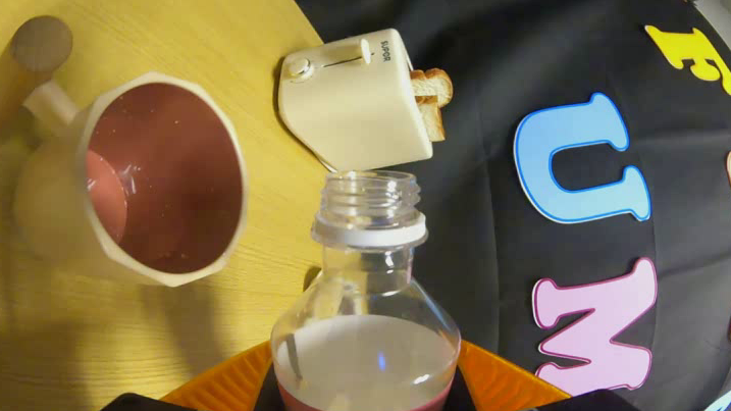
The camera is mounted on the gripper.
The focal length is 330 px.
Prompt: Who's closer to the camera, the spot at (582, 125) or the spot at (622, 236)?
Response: The spot at (622, 236).

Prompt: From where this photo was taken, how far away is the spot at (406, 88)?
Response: 0.330 m from the camera.

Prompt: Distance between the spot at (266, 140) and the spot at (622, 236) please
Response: Estimated: 0.681 m.

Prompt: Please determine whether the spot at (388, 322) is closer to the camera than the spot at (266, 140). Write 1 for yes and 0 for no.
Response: 1

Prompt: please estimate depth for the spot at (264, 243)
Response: 0.324 m or so.

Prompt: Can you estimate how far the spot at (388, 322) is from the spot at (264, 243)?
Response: 0.256 m

